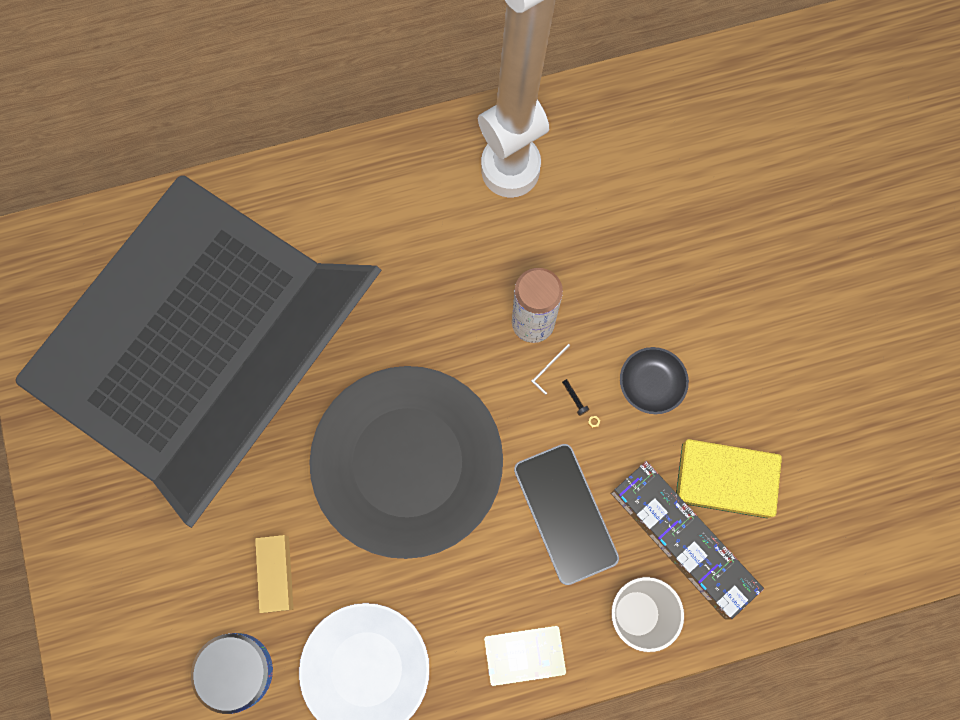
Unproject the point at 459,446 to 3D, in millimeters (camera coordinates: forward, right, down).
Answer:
(1183, -24, 103)

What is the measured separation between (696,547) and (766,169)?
495 millimetres

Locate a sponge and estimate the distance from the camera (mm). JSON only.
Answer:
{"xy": [729, 478], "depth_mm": 1148}

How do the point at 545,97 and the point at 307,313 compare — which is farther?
the point at 545,97

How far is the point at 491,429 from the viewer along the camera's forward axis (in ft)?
3.847

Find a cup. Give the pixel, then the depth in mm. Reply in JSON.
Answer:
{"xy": [647, 614], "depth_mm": 1136}

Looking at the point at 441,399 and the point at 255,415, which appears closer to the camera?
the point at 255,415

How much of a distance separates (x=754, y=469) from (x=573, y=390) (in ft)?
0.750

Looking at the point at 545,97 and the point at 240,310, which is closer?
the point at 240,310

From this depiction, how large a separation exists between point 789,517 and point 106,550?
800mm

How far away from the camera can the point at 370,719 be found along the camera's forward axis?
3.616 feet

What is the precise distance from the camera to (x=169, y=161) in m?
2.296

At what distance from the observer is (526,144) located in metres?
1.147

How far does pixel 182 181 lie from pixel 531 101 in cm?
48.0

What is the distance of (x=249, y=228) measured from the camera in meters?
1.241

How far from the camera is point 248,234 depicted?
123.9 centimetres

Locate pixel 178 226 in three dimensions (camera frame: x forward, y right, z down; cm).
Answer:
(124.2, -37.7, -16.7)

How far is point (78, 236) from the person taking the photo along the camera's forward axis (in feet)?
4.109

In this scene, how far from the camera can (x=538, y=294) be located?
1.091 metres
